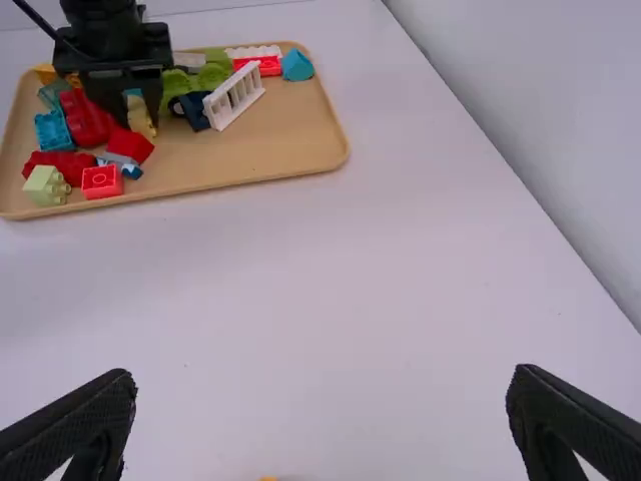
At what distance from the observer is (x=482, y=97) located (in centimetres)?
52.4

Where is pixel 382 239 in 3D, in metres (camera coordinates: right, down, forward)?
(0.061, -0.005, 0.396)

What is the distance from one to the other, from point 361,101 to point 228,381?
1.270ft

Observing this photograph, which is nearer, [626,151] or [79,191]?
[626,151]

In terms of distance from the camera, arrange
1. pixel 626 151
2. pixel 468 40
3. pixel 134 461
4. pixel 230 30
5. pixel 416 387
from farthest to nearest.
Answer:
pixel 230 30
pixel 468 40
pixel 626 151
pixel 416 387
pixel 134 461

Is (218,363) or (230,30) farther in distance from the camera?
(230,30)

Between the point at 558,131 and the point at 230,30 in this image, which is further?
the point at 230,30

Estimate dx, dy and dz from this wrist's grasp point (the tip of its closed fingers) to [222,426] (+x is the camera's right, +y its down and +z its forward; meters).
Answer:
(-0.075, 0.100, 0.197)

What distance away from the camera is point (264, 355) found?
1.064ft

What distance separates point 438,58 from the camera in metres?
0.600

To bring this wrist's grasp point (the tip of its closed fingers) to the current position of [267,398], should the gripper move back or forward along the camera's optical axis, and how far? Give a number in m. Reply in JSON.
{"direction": "forward", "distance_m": 0.210}

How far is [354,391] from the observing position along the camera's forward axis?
0.311 metres

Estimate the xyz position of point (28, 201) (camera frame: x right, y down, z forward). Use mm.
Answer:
(-301, -45, 399)

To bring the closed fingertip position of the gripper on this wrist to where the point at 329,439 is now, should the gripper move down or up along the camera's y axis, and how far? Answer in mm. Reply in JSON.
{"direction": "down", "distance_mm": 109}

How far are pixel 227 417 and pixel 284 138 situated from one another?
1.024 ft

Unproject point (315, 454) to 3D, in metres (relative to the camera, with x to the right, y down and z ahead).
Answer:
(-0.004, 0.152, 0.285)

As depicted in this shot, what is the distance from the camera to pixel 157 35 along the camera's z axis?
385 mm

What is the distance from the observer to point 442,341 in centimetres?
33.9

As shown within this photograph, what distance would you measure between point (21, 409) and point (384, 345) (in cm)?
28.4

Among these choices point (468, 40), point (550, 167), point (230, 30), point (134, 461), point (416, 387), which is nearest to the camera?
point (134, 461)

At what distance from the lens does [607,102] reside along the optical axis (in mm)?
362

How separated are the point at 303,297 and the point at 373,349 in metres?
0.076

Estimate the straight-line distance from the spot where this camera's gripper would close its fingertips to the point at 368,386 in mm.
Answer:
236

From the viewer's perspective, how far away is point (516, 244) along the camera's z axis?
403 millimetres

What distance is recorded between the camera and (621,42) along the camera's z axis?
1.117 feet

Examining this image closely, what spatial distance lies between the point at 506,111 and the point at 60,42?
49.0 cm

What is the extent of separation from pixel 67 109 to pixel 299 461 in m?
0.438
